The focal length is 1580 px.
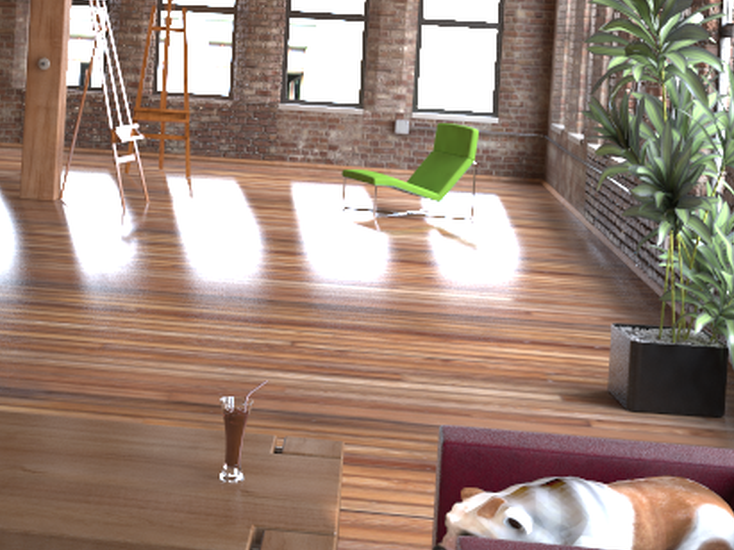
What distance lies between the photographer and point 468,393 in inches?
285

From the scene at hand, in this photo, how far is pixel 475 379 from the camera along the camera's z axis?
7535 mm

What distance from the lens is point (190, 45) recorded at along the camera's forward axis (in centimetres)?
1775

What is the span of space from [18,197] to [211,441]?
376 inches

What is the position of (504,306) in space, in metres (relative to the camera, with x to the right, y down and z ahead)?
(0.80, 0.17, 9.59)

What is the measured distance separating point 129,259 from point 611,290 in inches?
122

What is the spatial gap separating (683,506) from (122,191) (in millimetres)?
9585

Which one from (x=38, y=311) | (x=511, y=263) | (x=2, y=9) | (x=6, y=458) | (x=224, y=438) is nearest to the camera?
(x=6, y=458)

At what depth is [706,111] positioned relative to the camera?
6811mm

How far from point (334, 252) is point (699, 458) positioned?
7.33 m

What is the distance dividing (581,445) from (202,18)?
14.2 metres

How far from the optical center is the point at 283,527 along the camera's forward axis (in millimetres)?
3364

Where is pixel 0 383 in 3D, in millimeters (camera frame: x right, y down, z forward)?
(-1546, 461, 6695)

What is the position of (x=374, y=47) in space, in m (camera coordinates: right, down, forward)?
(0.09, -2.53, 17.62)

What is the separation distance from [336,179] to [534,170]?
2.48 m

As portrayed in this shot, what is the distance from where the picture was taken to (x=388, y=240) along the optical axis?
12129 mm

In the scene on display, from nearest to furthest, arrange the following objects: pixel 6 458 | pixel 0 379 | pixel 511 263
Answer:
pixel 6 458 → pixel 0 379 → pixel 511 263

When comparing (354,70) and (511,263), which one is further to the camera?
(354,70)

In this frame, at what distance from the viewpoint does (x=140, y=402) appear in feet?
21.6

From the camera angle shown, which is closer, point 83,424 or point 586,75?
point 83,424

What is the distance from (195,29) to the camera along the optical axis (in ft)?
58.2

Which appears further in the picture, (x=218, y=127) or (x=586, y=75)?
(x=218, y=127)

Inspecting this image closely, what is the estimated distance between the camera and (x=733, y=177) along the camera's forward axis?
8585mm
